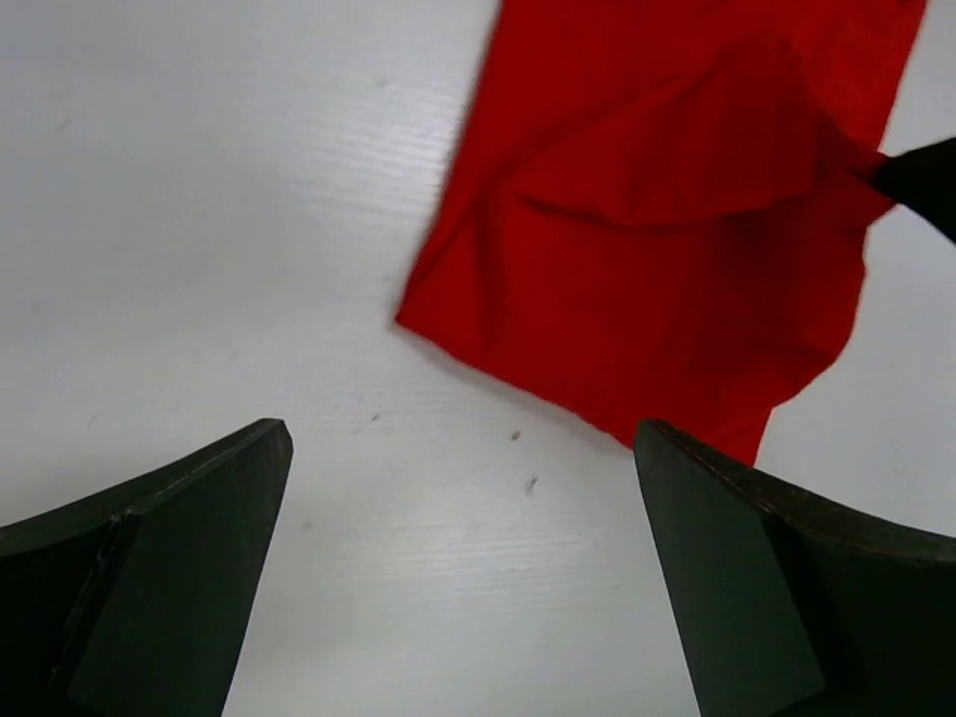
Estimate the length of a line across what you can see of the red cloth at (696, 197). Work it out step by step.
True span: about 19.8 cm
Endpoints: (468, 127), (862, 248)
Apparent span = sqrt((862 - 468)^2 + (248 - 127)^2) = 412 px
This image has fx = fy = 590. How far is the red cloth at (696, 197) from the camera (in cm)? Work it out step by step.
Distance = focal length * true span / apparent span = 590 * 19.8 / 412 = 28.4 cm
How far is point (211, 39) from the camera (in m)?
0.23
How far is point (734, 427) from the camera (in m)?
0.32
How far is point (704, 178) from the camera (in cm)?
27.7
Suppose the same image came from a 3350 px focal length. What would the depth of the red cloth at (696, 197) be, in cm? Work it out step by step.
Distance = focal length * true span / apparent span = 3350 * 19.8 / 412 = 161.0 cm
